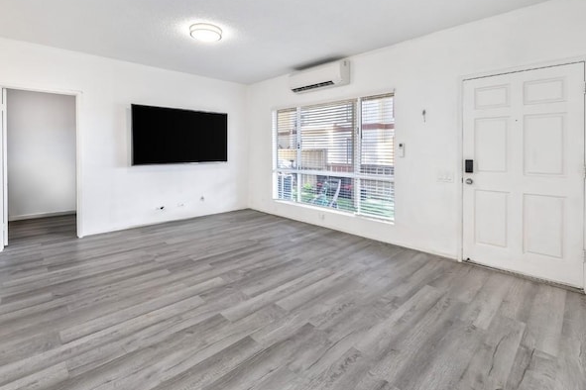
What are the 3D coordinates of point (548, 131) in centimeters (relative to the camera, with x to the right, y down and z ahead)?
(246, -62, 302)

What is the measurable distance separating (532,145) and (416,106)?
1.32 m

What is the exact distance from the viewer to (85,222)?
4595 millimetres

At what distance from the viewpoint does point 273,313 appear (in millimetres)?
2455

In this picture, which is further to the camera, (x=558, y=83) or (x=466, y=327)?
(x=558, y=83)

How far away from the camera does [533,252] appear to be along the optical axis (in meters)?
3.17

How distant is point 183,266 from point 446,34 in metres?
4.05

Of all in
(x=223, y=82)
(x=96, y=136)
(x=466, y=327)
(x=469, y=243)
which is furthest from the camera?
(x=223, y=82)

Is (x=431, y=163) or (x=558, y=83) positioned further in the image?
(x=431, y=163)

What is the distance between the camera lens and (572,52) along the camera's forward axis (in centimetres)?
288

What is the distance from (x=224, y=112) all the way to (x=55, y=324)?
15.6 feet

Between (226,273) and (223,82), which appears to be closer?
(226,273)

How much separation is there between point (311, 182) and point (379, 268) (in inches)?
98.8

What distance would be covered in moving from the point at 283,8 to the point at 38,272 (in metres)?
3.77

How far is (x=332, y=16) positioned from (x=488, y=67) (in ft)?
5.75

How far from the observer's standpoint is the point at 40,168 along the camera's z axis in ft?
19.4

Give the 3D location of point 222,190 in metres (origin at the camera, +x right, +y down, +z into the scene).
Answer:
(-1.47, -0.09, 6.35)

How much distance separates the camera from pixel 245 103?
6.58 meters

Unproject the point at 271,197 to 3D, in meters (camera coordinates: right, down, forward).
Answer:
(-0.45, 0.05, 6.27)

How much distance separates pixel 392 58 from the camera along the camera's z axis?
4.15 meters

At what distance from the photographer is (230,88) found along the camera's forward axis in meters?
6.26

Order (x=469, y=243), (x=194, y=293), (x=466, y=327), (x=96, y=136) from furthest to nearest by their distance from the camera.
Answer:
(x=96, y=136)
(x=469, y=243)
(x=194, y=293)
(x=466, y=327)

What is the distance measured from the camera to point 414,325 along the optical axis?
7.55 ft
